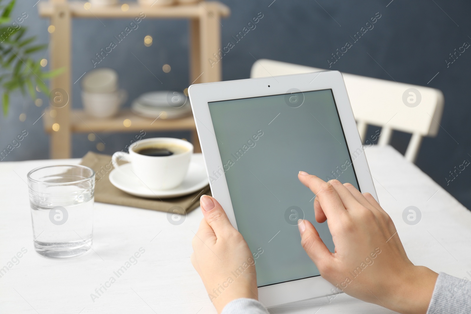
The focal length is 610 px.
The camera is separated from the white tablet located at column 273, row 163 by 685 mm.
The cup of coffee located at column 157, row 161 is at a depth of 810 mm.
Measured from the camera, the closer of the beige cloth napkin located at column 129, row 199 and the glass of water located at column 61, row 209 is the glass of water.
Subtracting the depth of the spot at pixel column 258, row 160 from that of the white saucer located at column 144, row 191 gives 140 mm.
Seen from the camera, of the spot at pixel column 374, row 92 and the spot at pixel column 345, row 215 the further one is the spot at pixel column 374, row 92.
The spot at pixel column 180, row 262 lies at roughly 701 mm from the camera.
The segment joining the white tablet located at column 273, row 163 and the cup of coffee located at column 157, row 161 has a length of 191 mm.
